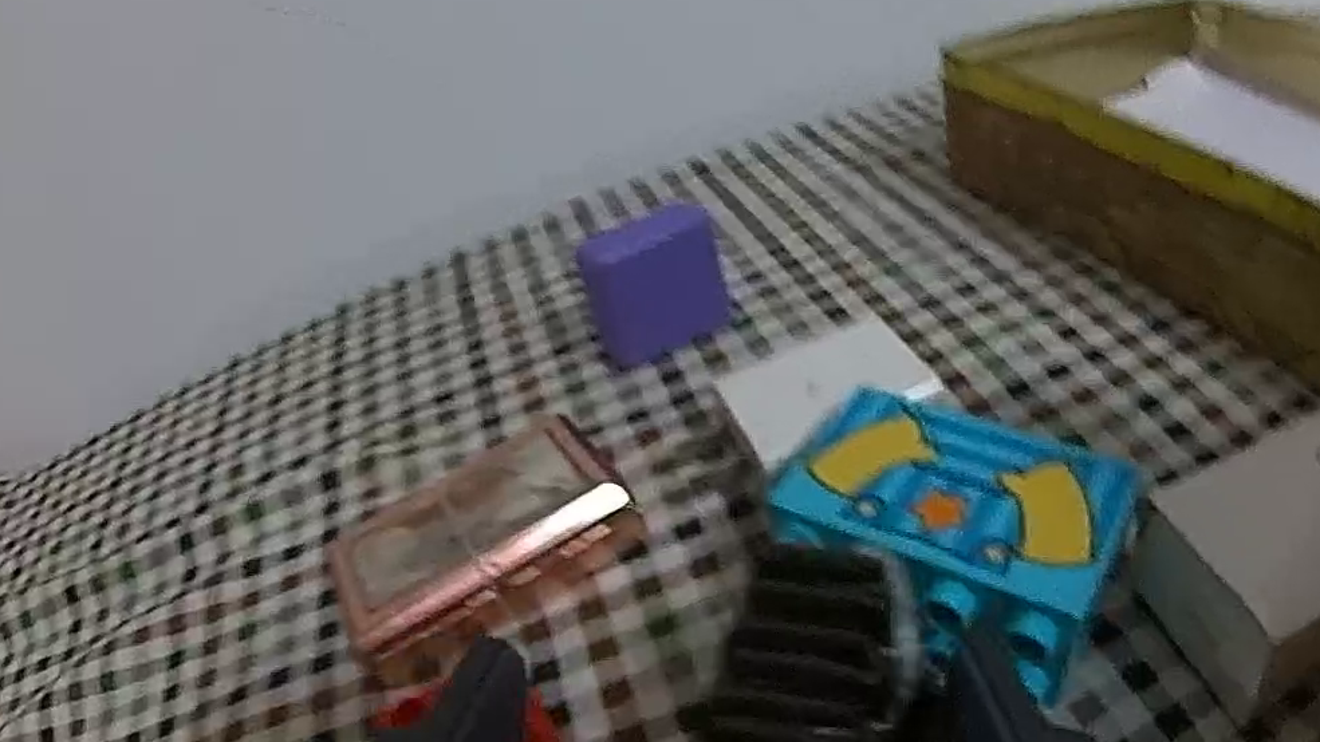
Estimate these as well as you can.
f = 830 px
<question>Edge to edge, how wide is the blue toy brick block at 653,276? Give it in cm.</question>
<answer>Approximately 4.1 cm.</answer>
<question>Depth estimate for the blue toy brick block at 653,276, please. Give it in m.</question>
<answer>I'd say 0.236 m.</answer>
